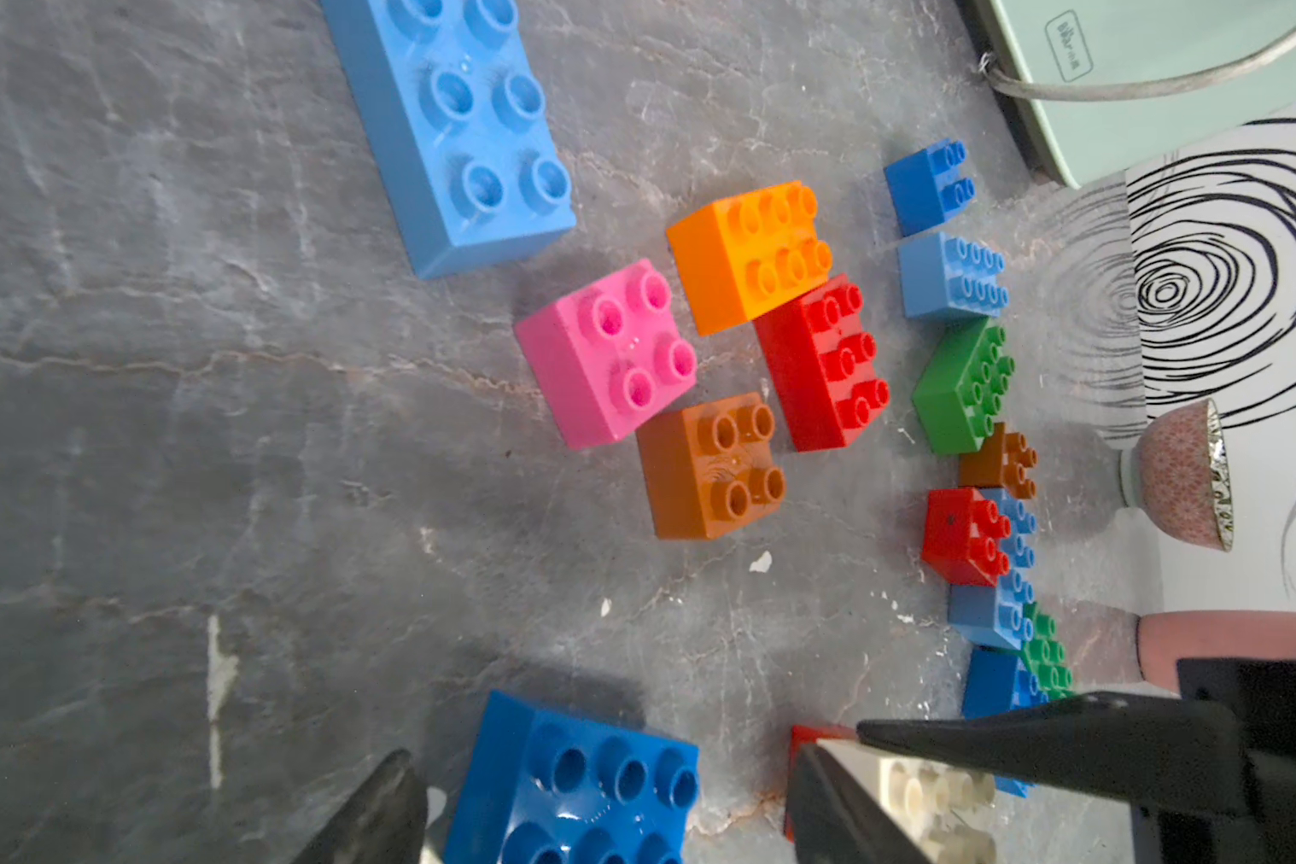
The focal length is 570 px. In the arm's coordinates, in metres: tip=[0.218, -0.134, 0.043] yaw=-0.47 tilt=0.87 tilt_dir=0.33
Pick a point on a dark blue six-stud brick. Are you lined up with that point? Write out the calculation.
Dark blue six-stud brick: at (575, 803)
Going straight down, the gripper lands at: (546, 736)
Gap right in the image ≈ 0.006 m
Gap up in the image ≈ -0.012 m
Image right, in the arm's axes = (cos(yaw), sin(yaw)) = (cos(-0.47), sin(-0.47)) = (0.892, -0.453)
Image up, in the arm's axes = (-sin(yaw), cos(yaw)) = (0.453, 0.892)
Move = gap right × image right + gap up × image up = 0.006 × (0.892, -0.453) + (-0.012) × (0.453, 0.892) = (0.000, -0.013) m
New position = tip + move = (0.218, -0.134) + (0.000, -0.013) = (0.218, -0.147) m
Length of the move = √(0.000² + (-0.013)²) = 0.013 m
Lined up (within 0.02 m)? 0.013 < 0.02, so yes
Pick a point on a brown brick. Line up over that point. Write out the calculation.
Brown brick: at (707, 464)
Going straight down, the gripper lands at: (546, 736)
Gap right in the image ≈ 0.048 m
Gap up in the image ≈ 0.050 m
Image right, in the arm's axes = (cos(yaw), sin(yaw)) = (cos(-0.47), sin(-0.47)) = (0.892, -0.453)
Image up, in the arm's axes = (-sin(yaw), cos(yaw)) = (0.453, 0.892)
Move = gap right × image right + gap up × image up = 0.048 × (0.892, -0.453) + 0.050 × (0.453, 0.892) = (0.065, 0.023) m
New position = tip + move = (0.218, -0.134) + (0.065, 0.023) = (0.283, -0.111) m
Length of the move = √(0.065² + 0.023²) = 0.069 m
Lined up to begin with (within 0.02 m)? 0.069 ≥ 0.02, so no
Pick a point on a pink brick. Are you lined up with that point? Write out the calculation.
Pink brick: at (602, 351)
Going straight down, the gripper lands at: (546, 736)
Gap right in the image ≈ 0.015 m
Gap up in the image ≈ 0.072 m
Image right, in the arm's axes = (cos(yaw), sin(yaw)) = (cos(-0.47), sin(-0.47)) = (0.892, -0.453)
Image up, in the arm's axes = (-sin(yaw), cos(yaw)) = (0.453, 0.892)
Move = gap right × image right + gap up × image up = 0.015 × (0.892, -0.453) + 0.072 × (0.453, 0.892) = (0.046, 0.057) m
New position = tip + move = (0.218, -0.134) + (0.046, 0.057) = (0.264, -0.077) m
Length of the move = √(0.046² + 0.057²) = 0.073 m
Lined up (within 0.02 m)? 0.073 ≥ 0.02, so no
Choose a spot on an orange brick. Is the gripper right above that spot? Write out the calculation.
Orange brick: at (749, 253)
Going straight down, the gripper lands at: (546, 736)
Gap right in the image ≈ 0.068 m
Gap up in the image ≈ 0.107 m
Image right, in the arm's axes = (cos(yaw), sin(yaw)) = (cos(-0.47), sin(-0.47)) = (0.892, -0.453)
Image up, in the arm's axes = (-sin(yaw), cos(yaw)) = (0.453, 0.892)
Move = gap right × image right + gap up × image up = 0.068 × (0.892, -0.453) + 0.107 × (0.453, 0.892) = (0.109, 0.065) m
New position = tip + move = (0.218, -0.134) + (0.109, 0.065) = (0.327, -0.069) m
Length of the move = √(0.109² + 0.065²) = 0.127 m
Lined up (within 0.02 m)? 0.127 ≥ 0.02, so no
